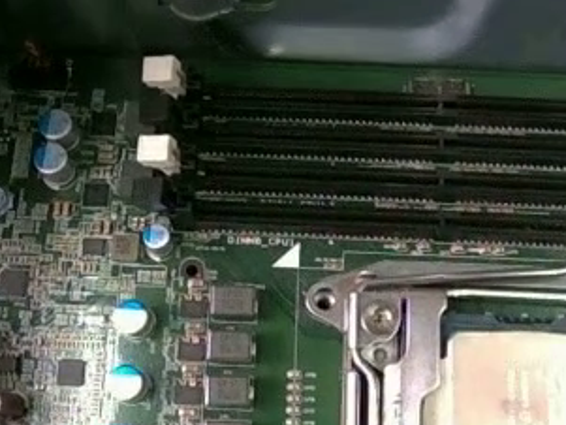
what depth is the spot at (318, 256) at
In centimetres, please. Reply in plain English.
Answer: Roughly 18 cm from the viewpoint.
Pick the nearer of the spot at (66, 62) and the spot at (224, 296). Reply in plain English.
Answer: The spot at (224, 296) is nearer.
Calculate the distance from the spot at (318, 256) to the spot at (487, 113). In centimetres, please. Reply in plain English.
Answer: My estimate is 6 cm.
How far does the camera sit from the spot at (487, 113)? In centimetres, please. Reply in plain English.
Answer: 19 cm.
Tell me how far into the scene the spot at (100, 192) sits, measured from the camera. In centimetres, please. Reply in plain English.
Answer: Roughly 18 cm.
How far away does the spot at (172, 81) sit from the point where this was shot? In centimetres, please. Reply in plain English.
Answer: I'd estimate 18 cm.
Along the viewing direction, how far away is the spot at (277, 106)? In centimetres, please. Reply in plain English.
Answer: That's 19 cm.
